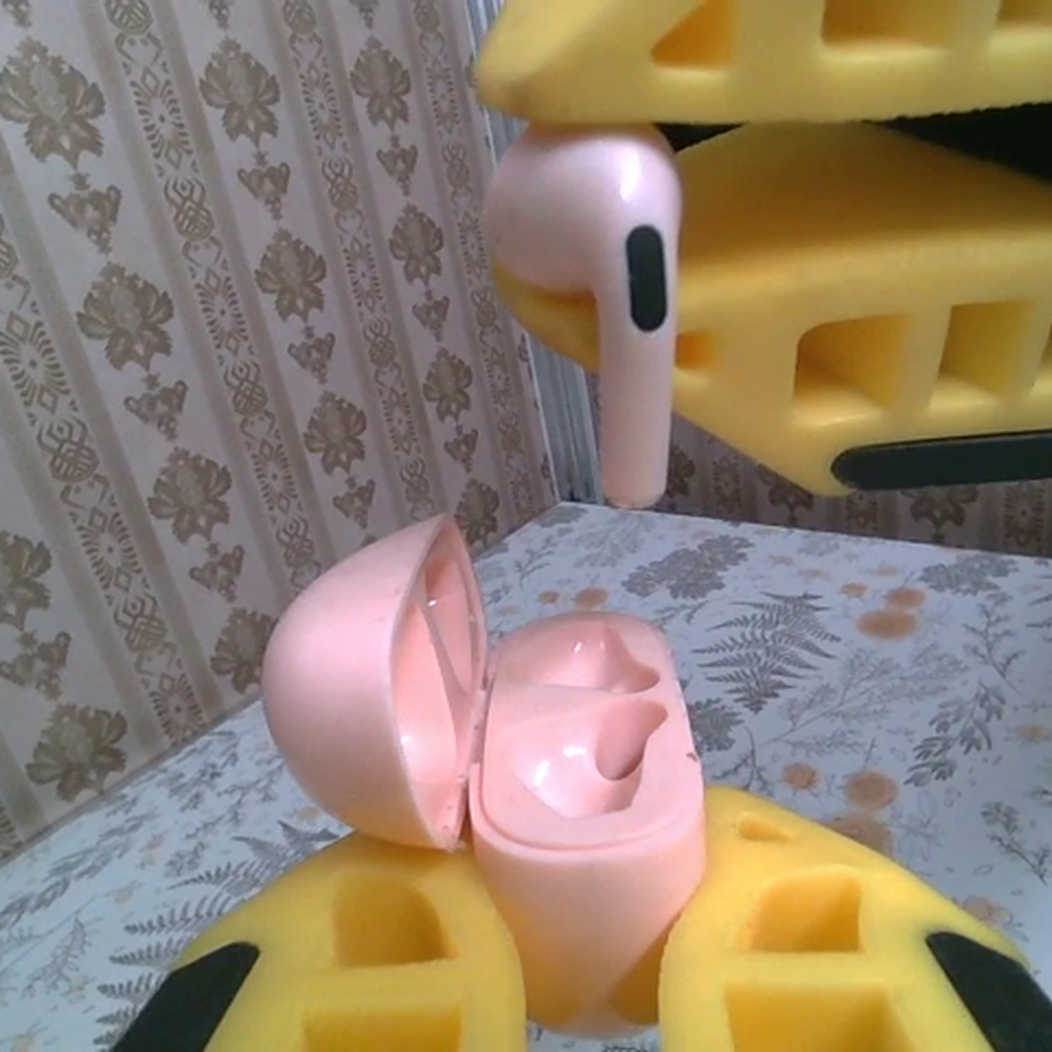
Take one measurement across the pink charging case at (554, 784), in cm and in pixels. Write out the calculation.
Physical size ≈ 4.2 cm
Edges: (336, 566), (680, 910)
Size in the image = √((680 - 336)² + (910 - 566)²) = 486 px
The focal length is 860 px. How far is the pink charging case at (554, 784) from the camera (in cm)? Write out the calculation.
Depth = focal length × physical size / size in the image = 860 × 4.2 / 486 = 7.4 cm
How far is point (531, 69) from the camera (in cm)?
6.1
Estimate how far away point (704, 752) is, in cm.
52.0
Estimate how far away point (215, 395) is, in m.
0.651
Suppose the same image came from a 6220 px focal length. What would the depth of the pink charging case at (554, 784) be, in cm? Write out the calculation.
Depth = focal length × physical size / size in the image = 6220 × 4.2 / 486 = 53.8 cm
